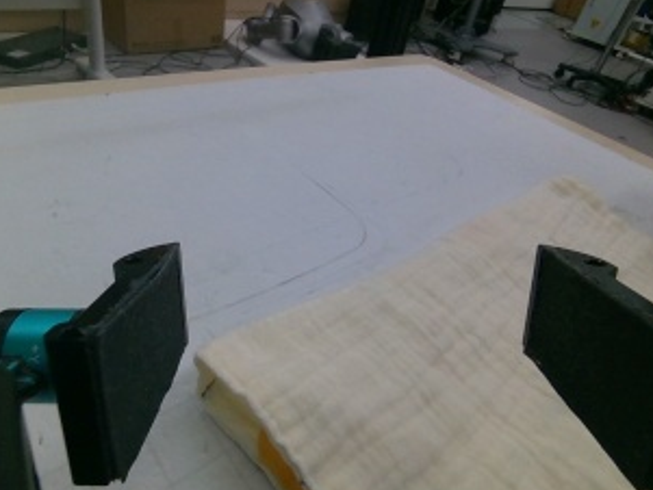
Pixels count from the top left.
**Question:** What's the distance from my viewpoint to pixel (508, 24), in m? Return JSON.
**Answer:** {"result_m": 4.534}

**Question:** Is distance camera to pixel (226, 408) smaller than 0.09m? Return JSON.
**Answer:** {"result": false}

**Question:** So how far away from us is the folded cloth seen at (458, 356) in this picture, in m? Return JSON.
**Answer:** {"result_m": 0.204}

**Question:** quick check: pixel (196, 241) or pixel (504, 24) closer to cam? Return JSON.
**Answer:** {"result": "pixel (196, 241)"}

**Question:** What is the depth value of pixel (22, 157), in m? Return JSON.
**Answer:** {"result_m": 0.265}

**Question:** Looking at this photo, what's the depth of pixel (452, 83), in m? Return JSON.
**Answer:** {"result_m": 0.547}

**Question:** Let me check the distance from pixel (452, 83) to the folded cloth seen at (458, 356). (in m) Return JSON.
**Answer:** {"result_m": 0.424}

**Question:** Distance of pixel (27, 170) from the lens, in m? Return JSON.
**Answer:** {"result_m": 0.257}

